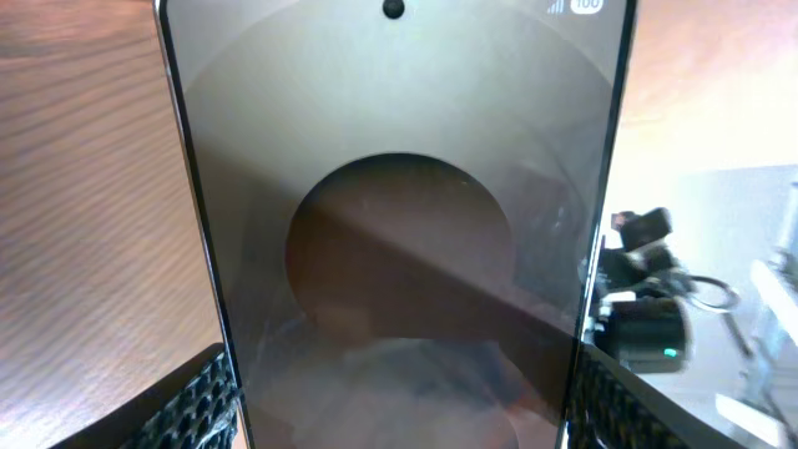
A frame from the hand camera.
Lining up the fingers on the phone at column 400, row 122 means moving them 1 millimeter to the right and 57 millimeters up.
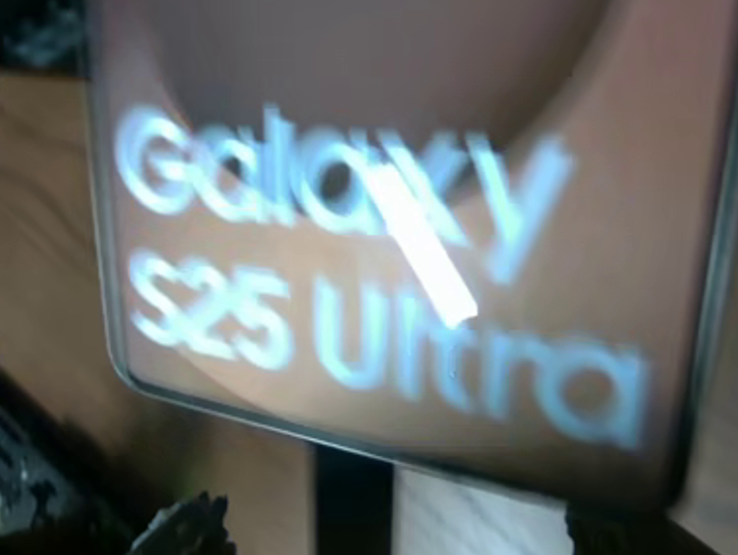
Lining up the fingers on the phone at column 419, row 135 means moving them 5 millimeters to the right and 60 millimeters up.
